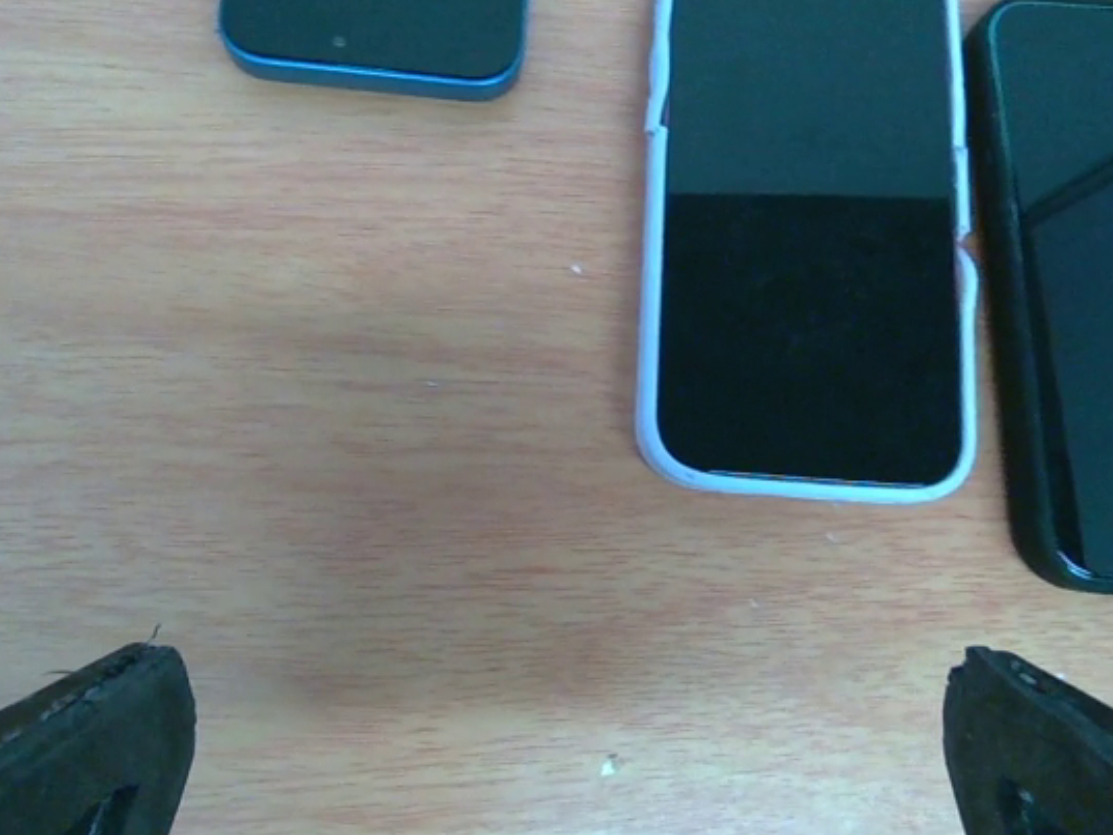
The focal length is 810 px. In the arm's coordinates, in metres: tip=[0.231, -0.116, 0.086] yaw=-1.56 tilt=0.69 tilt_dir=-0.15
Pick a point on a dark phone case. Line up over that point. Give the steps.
Dark phone case: at (1022, 413)
Spot straight below the gripper: (520, 650)
Error right in the image ~ 0.114 m
Error up in the image ~ 0.054 m
Image right, in the arm's axes = (cos(yaw), sin(yaw)) = (cos(-1.56), sin(-1.56)) = (0.011, -1.000)
Image up, in the arm's axes = (-sin(yaw), cos(yaw)) = (1.000, 0.011)
Move = error right * image right + error up * image up = 0.114 * (0.011, -1.000) + 0.054 * (1.000, 0.011) = (0.055, -0.113) m
Target = tip + move = (0.231, -0.116) + (0.055, -0.113) = (0.286, -0.229) m
Length of the move = sqrt(0.055**2 + (-0.113)**2) = 0.126 m
Lined up to begin with (within 0.02 m)? 0.126 >= 0.02, so no
